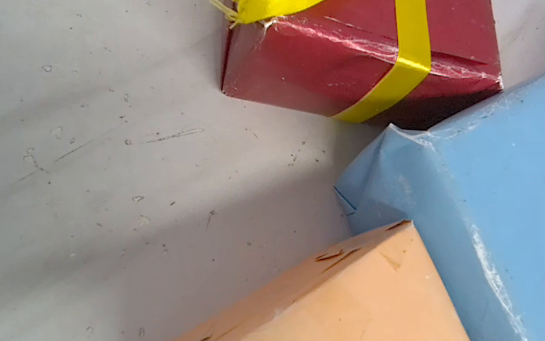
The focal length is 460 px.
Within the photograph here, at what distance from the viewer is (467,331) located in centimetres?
20.4

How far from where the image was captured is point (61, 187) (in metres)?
0.213

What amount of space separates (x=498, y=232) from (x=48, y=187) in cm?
19.8

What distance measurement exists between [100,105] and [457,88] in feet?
0.583

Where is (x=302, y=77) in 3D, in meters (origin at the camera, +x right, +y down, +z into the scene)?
(0.015, -0.042, 0.221)

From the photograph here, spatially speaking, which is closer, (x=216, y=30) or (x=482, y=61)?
(x=482, y=61)

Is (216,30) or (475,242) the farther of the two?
(216,30)

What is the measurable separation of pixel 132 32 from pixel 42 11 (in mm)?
42

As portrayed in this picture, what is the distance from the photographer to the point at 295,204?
254 mm

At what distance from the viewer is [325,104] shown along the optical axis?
249mm

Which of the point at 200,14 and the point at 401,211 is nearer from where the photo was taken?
the point at 401,211

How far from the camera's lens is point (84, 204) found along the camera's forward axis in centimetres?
21.5

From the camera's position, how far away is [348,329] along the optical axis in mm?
176

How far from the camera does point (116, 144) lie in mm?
227

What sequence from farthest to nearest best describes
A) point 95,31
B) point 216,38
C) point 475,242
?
point 216,38 > point 95,31 > point 475,242

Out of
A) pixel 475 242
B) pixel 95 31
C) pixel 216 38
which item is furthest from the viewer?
pixel 216 38

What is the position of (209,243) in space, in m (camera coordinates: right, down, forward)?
(-0.030, 0.033, 0.231)

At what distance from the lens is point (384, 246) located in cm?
19.4

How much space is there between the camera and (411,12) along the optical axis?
21.9cm

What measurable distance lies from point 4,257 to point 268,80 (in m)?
0.134

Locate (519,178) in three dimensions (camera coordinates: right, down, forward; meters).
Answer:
(0.117, 0.003, 0.212)

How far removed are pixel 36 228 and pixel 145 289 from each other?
0.052 metres

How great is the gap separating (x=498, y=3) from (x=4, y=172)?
1.216ft
